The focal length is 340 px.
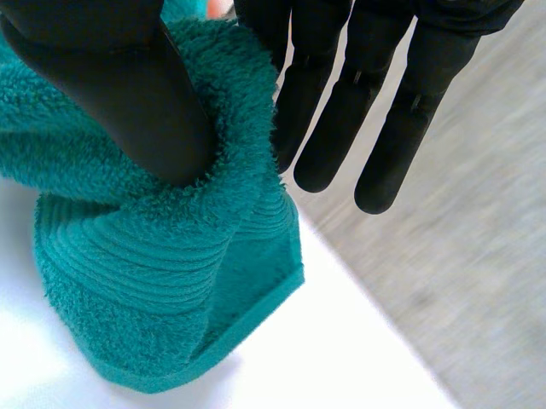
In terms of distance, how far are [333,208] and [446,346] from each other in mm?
284

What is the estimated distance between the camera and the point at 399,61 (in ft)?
1.926

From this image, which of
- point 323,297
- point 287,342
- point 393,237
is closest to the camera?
point 287,342

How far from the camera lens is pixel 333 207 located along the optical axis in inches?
24.80

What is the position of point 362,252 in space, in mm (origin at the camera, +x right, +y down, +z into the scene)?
(162, 90, 590)

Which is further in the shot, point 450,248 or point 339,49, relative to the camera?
point 339,49

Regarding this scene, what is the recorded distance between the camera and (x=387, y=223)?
0.570 m

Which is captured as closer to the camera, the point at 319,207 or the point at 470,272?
the point at 470,272

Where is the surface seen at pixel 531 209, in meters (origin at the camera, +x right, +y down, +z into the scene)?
(0.361, 0.010, 0.460)

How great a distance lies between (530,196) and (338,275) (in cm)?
29.5

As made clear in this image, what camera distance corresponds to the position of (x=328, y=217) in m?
0.635

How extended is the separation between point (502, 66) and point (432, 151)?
0.508 ft

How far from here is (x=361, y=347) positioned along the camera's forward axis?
0.423 meters

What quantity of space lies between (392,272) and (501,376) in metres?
0.195

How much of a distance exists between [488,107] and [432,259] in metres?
0.246

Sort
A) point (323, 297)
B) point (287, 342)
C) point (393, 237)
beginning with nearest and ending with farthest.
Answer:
point (287, 342)
point (323, 297)
point (393, 237)

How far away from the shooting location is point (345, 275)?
0.579 meters

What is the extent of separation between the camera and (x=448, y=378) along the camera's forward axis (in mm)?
493

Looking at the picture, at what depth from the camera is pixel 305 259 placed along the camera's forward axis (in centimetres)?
50.8

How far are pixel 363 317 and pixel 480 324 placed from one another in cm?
16.4

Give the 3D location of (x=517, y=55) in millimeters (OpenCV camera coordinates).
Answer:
(364, -215, 490)

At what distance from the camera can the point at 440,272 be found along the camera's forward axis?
1.691ft

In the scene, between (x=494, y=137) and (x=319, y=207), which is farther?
(x=319, y=207)
